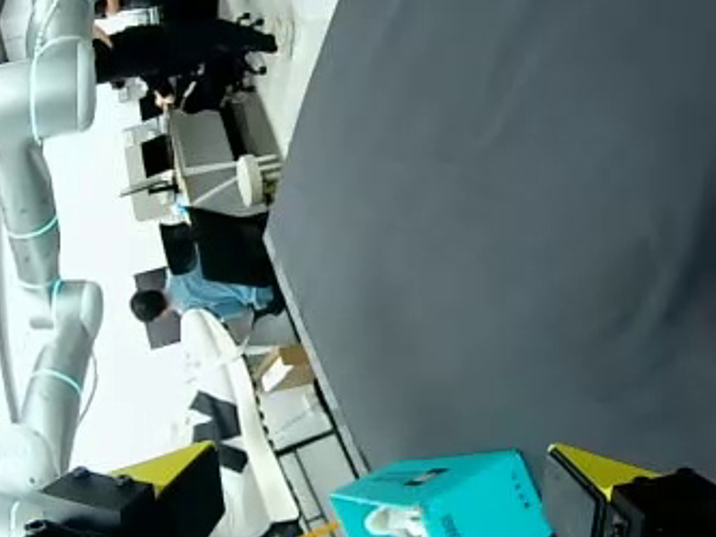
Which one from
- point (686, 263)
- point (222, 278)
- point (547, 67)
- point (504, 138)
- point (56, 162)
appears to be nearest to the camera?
point (686, 263)

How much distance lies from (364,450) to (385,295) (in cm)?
47.0

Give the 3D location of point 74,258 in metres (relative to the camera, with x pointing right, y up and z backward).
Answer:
(-2.291, 0.093, -3.151)

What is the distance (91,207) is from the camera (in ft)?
10.99

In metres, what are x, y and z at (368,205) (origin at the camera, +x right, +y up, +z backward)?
(0.016, 0.097, -0.691)

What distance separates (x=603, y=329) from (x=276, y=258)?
96.5 centimetres

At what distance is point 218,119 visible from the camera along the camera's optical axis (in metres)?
3.83

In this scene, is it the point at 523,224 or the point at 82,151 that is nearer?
the point at 523,224

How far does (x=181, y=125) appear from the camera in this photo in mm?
3644

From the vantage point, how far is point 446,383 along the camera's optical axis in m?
0.62

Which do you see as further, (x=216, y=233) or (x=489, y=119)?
(x=216, y=233)

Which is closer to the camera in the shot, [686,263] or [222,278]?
[686,263]

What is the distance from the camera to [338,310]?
0.91m

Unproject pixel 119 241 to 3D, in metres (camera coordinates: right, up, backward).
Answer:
(-1.947, 0.228, -3.340)

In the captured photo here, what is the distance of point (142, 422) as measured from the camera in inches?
113.74

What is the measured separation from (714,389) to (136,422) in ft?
11.05

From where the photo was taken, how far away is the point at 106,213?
3380mm

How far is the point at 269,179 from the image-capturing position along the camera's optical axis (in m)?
3.04

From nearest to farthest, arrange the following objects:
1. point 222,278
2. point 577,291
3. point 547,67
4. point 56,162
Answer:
1. point 547,67
2. point 577,291
3. point 222,278
4. point 56,162

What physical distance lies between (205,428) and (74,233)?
11.671 ft

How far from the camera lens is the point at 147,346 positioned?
312.0 cm

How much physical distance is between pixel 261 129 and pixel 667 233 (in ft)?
11.69

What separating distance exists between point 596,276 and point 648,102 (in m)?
0.16
